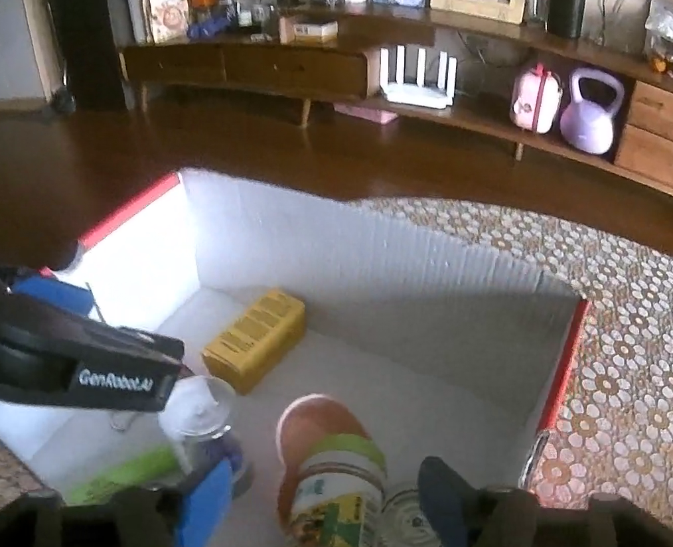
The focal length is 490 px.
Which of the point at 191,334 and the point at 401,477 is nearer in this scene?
the point at 401,477

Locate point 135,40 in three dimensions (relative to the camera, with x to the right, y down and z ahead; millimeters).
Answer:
(-874, -1070, 1907)

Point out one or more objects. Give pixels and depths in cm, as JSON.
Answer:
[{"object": "jar", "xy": [334, 515], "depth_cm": 19.3}, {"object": "pink cap", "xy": [318, 422], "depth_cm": 23.9}]

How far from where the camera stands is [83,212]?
148.9cm

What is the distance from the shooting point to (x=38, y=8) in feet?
6.57

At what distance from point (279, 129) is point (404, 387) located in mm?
1675

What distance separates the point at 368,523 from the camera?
0.19m

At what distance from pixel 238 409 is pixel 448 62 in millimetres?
1573

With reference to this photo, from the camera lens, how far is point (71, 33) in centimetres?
195.1

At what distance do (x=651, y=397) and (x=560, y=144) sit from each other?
1.30 m

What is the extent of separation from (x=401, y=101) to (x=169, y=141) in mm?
896

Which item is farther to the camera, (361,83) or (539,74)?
(361,83)

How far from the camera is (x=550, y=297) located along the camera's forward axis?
242 mm

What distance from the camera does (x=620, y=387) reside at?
1.034 feet

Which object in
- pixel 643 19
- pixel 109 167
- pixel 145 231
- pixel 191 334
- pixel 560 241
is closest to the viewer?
pixel 145 231

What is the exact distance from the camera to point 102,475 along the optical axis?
0.821 ft

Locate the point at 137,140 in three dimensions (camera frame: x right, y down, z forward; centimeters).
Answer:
(-80.3, -56.9, 187.3)

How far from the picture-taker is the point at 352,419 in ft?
0.81
